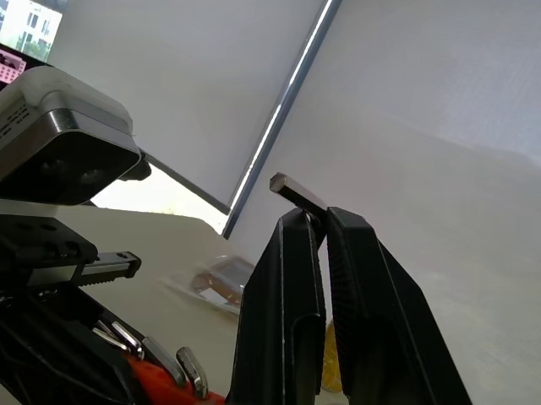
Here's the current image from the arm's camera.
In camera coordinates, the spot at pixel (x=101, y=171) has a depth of 13.1cm.
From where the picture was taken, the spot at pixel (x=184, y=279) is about 54.8cm away.
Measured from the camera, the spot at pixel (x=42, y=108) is 10.6cm away.
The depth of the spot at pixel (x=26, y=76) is 10.9cm.
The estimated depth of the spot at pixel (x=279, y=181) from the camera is 9.0cm.
